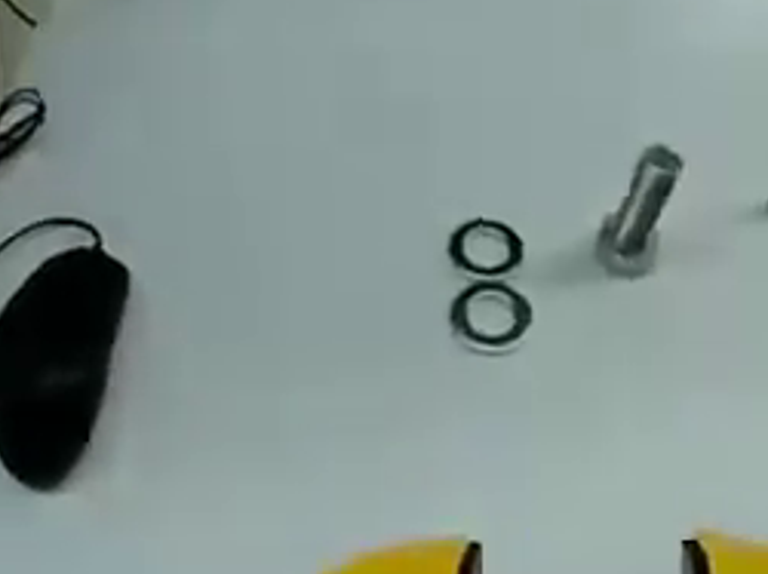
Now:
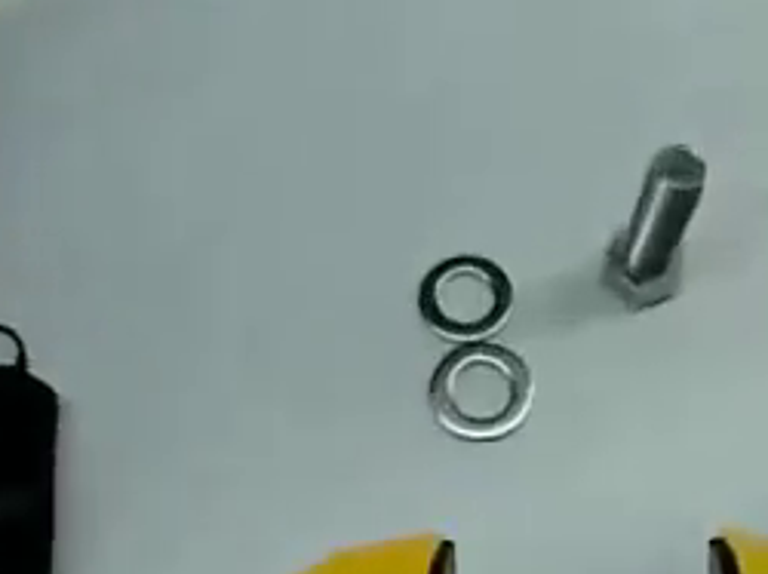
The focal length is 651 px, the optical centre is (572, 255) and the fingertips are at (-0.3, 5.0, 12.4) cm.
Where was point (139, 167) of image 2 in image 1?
[219, 115]
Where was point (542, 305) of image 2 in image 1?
[545, 267]
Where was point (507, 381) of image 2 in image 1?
[513, 312]
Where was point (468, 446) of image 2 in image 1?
[479, 356]
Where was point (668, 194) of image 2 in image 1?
[652, 178]
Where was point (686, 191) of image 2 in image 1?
[665, 178]
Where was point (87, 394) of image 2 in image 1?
[153, 282]
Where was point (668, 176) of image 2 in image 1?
[652, 165]
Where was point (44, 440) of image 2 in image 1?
[112, 309]
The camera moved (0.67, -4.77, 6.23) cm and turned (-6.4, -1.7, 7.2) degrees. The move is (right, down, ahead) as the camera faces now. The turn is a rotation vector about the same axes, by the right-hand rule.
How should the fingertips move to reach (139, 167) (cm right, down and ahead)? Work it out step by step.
Same point in image 1: (219, 115)
Lens distortion: noticeable, but triangulation still works here
With the camera's turn undone = (219, 115) rotated by (6.4, 1.7, -7.2) degrees = (215, 85)
Disparity in y = 85 - 167 = -82 px
Pixels from centre = 85 - 255 = -170 px
Depth = (focal length * move down - pixels from centre * move ahead) / disparity = (651 * (-4.77) - (-170) * 6.23) / (-82) = (-3105.27 - (-1059.1)) / (-82) = -2046.17 / (-82) = 25.0 cm
Right of the camera ≈ -20.0 cm
Down from the camera ≈ -4.1 cm
From the fingertips = (right, down, depth) - fingertips = (-20.0, -4.1, 25.0) - (-0.3, 5.0, 12.4) = (-19.7, -9.1, 12.6) cm
Would closing now pinch that exact spot? no
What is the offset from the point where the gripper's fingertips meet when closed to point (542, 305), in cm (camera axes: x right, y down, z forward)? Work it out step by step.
Same point in image 1: (545, 267)
Lens distortion: small
With the camera's turn undone = (545, 267) rotated by (6.4, 1.7, -7.2) degrees = (561, 196)
Disparity in y = 196 - 305 = -109 px
Pixels from centre = 196 - 255 = -59 px
Depth = (focal length * move down - pixels from centre * move ahead) / disparity = (651 * (-4.77) - (-59) * 6.23) / (-109) = (-3105.27 - (-367.57)) / (-109) = -2737.7 / (-109) = 25.1 cm
Right of the camera = (x - centre x) * depth / focal length = (542 - 572) * 25.1 / 651 = -1.2 cm
Down from the camera = (y - centre y) * depth / focal length = (305 - 255) * 25.1 / 651 = 1.9 cm
From the fingertips = (right, down, depth) - fingertips = (-1.2, 1.9, 25.1) - (-0.3, 5.0, 12.4) = (-0.9, -3.1, 12.7) cm
Would closing now pinch that exact spot? no
